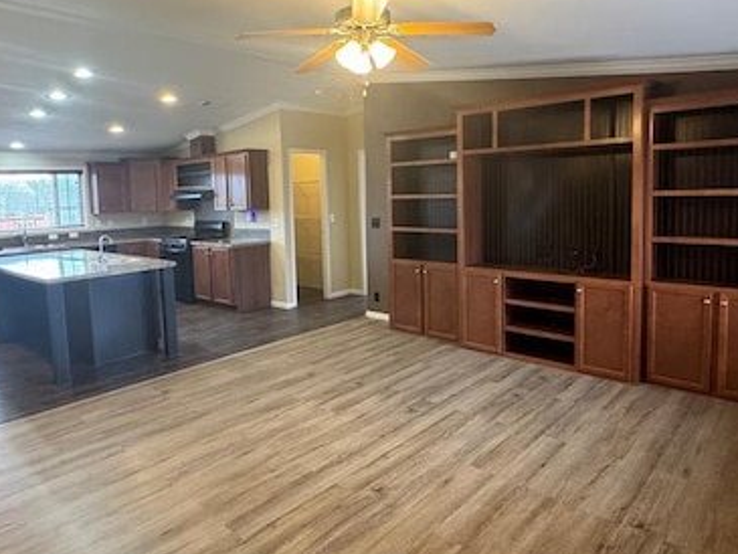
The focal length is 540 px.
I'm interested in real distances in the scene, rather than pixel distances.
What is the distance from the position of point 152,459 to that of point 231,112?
5.07 m

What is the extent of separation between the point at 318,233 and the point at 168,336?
3576mm

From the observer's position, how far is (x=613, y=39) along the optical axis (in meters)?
3.73

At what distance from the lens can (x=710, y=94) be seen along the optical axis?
3.91 meters

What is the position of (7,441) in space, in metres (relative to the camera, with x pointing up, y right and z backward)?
(-1.05, -2.34, -3.44)

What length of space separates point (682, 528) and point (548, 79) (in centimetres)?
368

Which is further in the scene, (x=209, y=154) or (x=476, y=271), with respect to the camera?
(x=209, y=154)

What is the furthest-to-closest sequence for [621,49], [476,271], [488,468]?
[476,271] > [621,49] > [488,468]

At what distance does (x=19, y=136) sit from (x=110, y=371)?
4.03 metres

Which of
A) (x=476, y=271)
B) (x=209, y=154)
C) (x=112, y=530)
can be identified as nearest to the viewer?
(x=112, y=530)

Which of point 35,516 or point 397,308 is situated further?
point 397,308

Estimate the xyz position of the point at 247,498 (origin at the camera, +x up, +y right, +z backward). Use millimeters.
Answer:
(-1116, -635, -2854)

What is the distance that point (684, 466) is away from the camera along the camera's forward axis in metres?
3.25

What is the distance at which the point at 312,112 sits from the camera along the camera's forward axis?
737 cm

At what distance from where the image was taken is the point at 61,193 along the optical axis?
8.00 meters

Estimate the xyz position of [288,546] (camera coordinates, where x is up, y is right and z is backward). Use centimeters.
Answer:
(-118, -37, -251)

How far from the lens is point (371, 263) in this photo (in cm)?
661

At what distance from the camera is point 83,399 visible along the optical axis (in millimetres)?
4130

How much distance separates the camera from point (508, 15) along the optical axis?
10.7 feet

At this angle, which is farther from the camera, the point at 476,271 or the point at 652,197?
the point at 476,271

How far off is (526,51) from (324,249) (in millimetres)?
4336

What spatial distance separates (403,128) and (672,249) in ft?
9.54

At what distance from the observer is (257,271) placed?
7293 millimetres
